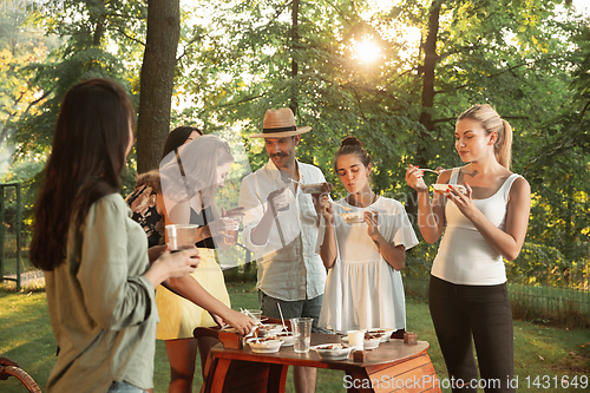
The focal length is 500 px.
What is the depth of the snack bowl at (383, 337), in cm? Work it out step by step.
Endpoints: (366, 330), (394, 332)
True size ≈ 14.2 cm
Apparent size = √((394 − 366)² + (332 − 330)²) = 28 px
Depth = focal length × true size / apparent size = 500 × 14.2 / 28 = 253.6 cm
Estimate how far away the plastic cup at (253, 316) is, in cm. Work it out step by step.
Endpoints: (242, 310), (261, 310)
True size ≈ 9.7 cm
Apparent size = 261 − 242 = 19 px
Depth = focal length × true size / apparent size = 500 × 9.7 / 19 = 255.3 cm
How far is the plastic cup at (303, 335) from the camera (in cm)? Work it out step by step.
Endpoints: (301, 317), (301, 353)
True size ≈ 16.7 cm
Apparent size = 353 − 317 = 36 px
Depth = focal length × true size / apparent size = 500 × 16.7 / 36 = 231.9 cm
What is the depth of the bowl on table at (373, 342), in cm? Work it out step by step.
Endpoints: (363, 340), (381, 340)
True size ≈ 8.5 cm
Apparent size = 381 − 363 = 18 px
Depth = focal length × true size / apparent size = 500 × 8.5 / 18 = 236.1 cm
